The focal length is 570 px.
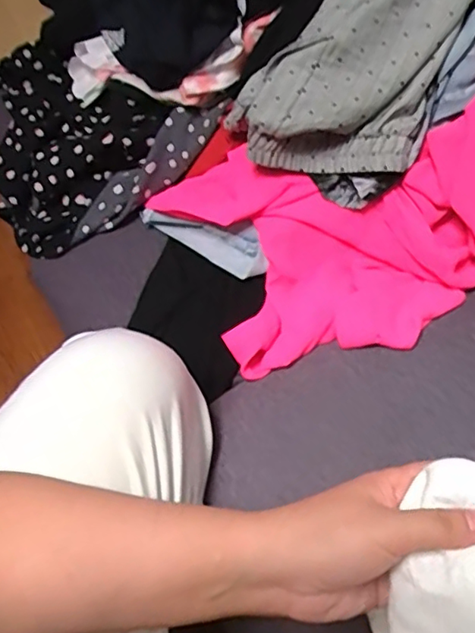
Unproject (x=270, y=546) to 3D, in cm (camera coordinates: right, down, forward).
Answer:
(1.9, 13.0, 34.0)

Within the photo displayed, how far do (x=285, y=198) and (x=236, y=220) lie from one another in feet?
0.209

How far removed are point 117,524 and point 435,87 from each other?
518 millimetres

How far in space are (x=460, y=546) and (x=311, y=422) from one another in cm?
26.9

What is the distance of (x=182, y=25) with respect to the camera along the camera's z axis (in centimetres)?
68.7

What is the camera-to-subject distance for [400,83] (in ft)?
1.889

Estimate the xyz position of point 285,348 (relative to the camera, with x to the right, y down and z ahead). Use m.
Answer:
(0.054, 0.034, 0.651)

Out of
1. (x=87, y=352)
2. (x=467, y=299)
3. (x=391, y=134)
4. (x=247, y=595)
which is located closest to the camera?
(x=247, y=595)

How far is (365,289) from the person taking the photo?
0.663m

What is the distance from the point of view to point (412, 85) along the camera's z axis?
57.7 centimetres

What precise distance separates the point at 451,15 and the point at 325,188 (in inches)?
8.54

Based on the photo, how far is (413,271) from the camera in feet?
2.212

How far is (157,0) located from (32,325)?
2.284 ft

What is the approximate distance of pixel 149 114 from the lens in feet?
2.424

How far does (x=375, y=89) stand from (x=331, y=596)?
1.535ft

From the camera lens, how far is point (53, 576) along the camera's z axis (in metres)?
0.337

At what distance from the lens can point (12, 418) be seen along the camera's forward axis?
0.483 m

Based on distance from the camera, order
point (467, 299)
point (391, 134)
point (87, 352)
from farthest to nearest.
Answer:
point (467, 299) → point (391, 134) → point (87, 352)

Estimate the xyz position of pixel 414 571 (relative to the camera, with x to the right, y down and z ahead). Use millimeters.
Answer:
(101, 144, 342)

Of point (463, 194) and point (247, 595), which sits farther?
point (463, 194)

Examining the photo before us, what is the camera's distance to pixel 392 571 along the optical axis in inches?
13.73

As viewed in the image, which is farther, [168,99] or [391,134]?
[168,99]

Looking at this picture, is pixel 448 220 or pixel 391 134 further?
pixel 448 220
